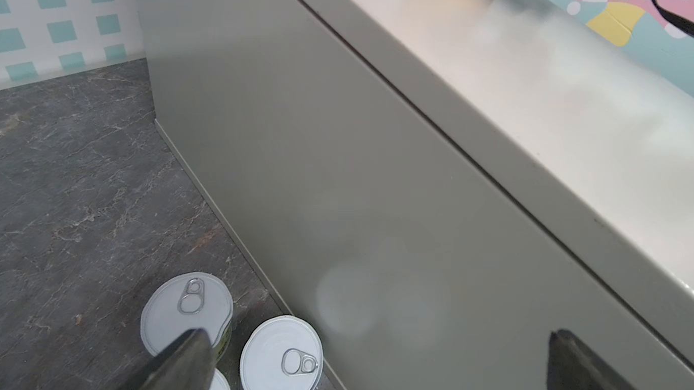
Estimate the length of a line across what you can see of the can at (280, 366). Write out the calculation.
Actual size: about 7.4 cm
Edge pixels: (239, 366), (322, 366)
Size in pixels = 322 - 239 = 83 px
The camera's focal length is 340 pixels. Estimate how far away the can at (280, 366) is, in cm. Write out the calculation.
Depth = focal length * actual size / size in pixels = 340 * 7.4 / 83 = 30.3 cm
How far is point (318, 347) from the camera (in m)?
0.332
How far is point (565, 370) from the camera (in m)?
0.086
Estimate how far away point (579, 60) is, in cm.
21.6
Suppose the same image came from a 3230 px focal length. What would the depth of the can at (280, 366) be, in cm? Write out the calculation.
Depth = focal length * actual size / size in pixels = 3230 * 7.4 / 83 = 288.0 cm
